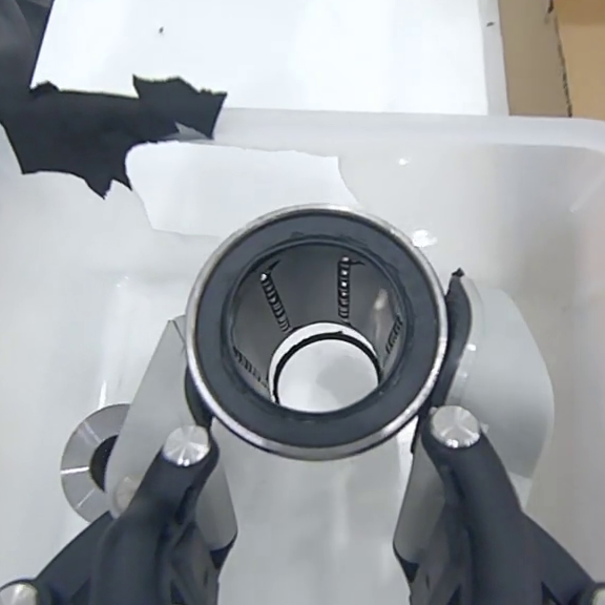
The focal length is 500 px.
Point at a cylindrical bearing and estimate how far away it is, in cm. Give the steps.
Position in the image: (315, 421)
Edges: (187, 333), (449, 333)
Size in the image = 449 - 187 = 262 px
Physical size ≈ 5.3 cm
Distance = focal length · physical size / size in the image = 500 · 5.3 / 262 = 10.1 cm
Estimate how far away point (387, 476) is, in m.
0.200
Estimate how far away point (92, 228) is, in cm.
19.2
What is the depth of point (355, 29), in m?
0.265
